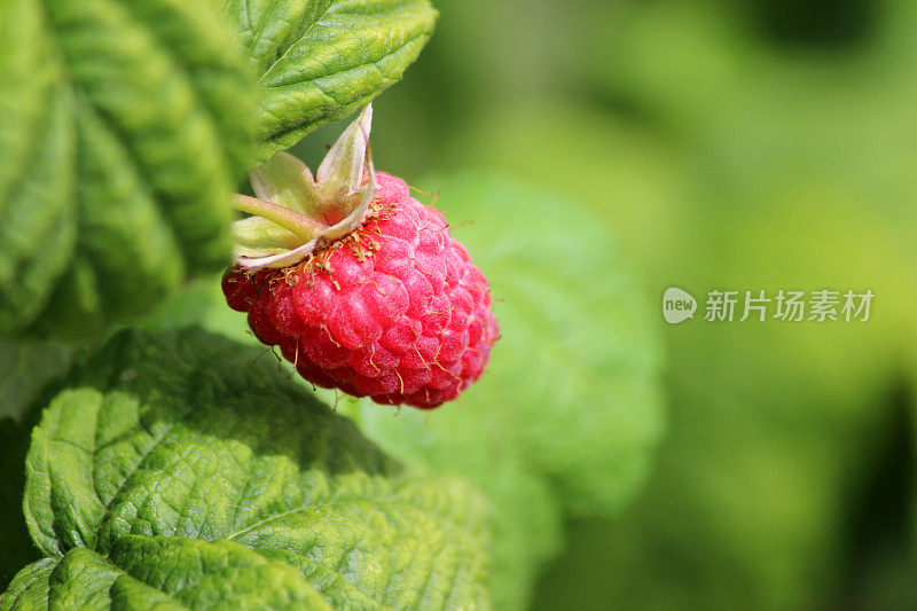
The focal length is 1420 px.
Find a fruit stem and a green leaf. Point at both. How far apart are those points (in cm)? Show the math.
Fruit stem: pixel (281, 217), depth ≈ 11.0 cm
Green leaf: pixel (234, 492), depth ≈ 11.2 cm
Difference in the image plane ≈ 2.2 cm
Depth difference = 11.2 − 11.0 = 0.2 cm
Distance = √(difference in the image plane² + depth difference²) = √(2.2² + 0.2²) = 2.2 cm
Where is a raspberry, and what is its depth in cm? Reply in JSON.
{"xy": [360, 281], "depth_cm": 11.2}
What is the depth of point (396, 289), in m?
0.113
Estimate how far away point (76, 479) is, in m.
0.112
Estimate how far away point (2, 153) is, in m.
0.083
